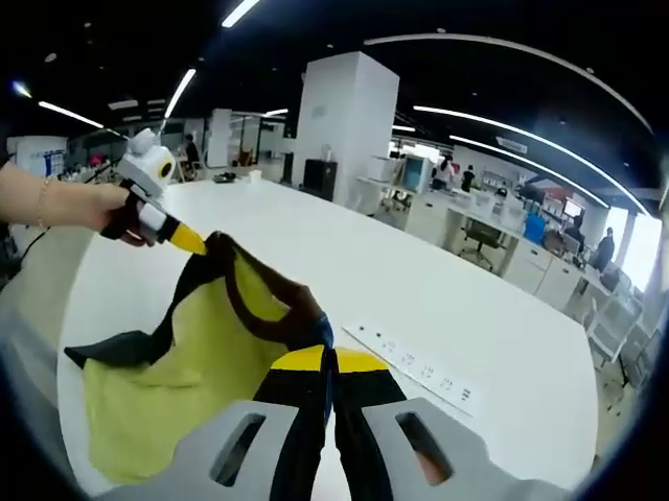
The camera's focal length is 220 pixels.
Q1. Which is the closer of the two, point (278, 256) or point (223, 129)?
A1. point (278, 256)

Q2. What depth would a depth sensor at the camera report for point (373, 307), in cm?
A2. 45.1

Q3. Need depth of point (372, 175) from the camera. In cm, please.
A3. 249.2

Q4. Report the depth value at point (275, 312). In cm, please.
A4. 14.5

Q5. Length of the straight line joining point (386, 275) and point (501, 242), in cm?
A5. 282.9

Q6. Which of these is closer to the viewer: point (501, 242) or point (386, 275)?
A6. point (386, 275)

